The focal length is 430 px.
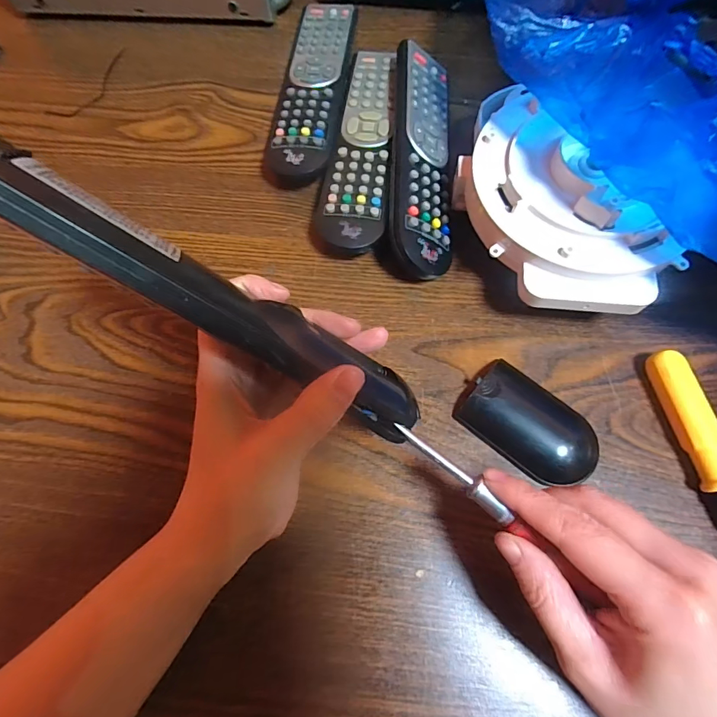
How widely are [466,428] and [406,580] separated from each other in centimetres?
9.3

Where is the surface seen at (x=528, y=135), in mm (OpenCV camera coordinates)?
(106, -139, 269)

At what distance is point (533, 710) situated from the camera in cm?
21.4

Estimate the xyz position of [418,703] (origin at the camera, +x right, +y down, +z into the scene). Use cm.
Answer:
(3.0, 17.4, 21.7)

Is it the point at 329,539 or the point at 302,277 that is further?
the point at 302,277

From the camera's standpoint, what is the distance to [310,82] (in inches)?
13.38

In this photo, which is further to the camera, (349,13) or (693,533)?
(349,13)

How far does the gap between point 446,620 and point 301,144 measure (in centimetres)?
31.8

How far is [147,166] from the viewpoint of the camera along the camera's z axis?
0.35 meters

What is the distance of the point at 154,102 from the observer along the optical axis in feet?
1.20

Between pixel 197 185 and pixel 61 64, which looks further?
pixel 61 64

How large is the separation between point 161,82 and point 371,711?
19.00 inches

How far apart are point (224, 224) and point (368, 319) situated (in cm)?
13.4

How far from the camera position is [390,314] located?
0.29 meters

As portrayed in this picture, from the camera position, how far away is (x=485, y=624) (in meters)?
0.23

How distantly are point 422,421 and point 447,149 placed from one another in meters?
0.20

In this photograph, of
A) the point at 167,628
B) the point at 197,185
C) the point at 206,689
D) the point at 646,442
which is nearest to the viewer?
the point at 167,628

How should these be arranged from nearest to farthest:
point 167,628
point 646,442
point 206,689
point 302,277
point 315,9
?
1. point 167,628
2. point 206,689
3. point 646,442
4. point 302,277
5. point 315,9

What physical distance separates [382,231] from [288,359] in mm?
153

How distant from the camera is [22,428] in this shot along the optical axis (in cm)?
27.5

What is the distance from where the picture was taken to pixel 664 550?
15.9cm

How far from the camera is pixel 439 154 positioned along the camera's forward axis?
313 mm

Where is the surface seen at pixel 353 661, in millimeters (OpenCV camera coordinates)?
(-3, 157, 224)
